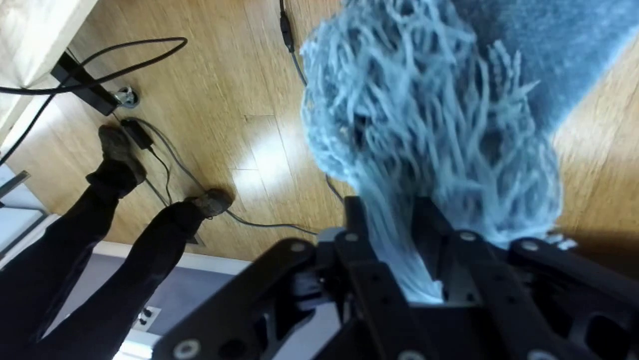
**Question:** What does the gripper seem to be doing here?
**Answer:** Picking up a fringed blue cloth

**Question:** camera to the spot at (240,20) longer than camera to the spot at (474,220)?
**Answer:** yes

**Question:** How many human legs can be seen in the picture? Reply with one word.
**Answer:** Two

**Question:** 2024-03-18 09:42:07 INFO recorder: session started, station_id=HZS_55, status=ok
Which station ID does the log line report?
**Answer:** HZS_55

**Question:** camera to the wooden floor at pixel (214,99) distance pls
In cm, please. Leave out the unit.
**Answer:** 133.3

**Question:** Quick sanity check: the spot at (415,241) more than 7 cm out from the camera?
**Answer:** yes

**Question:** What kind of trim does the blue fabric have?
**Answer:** Long, stringy fringe

